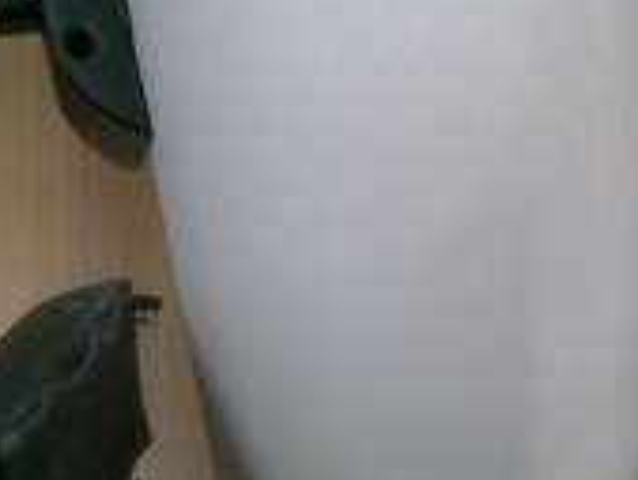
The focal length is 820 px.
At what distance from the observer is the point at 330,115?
88mm

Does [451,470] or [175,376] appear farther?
[175,376]

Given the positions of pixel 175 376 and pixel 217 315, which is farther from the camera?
pixel 175 376

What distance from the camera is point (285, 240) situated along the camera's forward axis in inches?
3.63

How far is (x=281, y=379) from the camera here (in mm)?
96

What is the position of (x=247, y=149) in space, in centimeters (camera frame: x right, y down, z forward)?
(-0.8, -1.0, 9.3)

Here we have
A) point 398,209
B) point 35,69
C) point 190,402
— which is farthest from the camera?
point 35,69

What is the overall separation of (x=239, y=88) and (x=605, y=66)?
0.132 ft

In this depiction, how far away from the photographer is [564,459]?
93 millimetres

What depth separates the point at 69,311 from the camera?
9.0 cm

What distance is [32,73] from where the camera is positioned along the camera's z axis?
331 millimetres

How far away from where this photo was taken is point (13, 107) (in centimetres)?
32.1

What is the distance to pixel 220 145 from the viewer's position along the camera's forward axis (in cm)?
9.5

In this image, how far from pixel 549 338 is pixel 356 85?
35 mm

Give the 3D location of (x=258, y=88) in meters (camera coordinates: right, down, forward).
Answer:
(-0.006, -0.016, 0.090)

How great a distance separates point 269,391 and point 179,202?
1.02 inches

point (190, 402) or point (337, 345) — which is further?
point (190, 402)

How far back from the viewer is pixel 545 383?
0.091 metres

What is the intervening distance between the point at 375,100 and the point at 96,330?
0.037m

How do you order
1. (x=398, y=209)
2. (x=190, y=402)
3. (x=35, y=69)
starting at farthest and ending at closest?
(x=35, y=69), (x=190, y=402), (x=398, y=209)

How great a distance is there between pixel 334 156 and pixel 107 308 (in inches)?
1.16

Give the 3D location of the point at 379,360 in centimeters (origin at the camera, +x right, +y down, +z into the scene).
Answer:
(0.7, 1.4, 9.1)
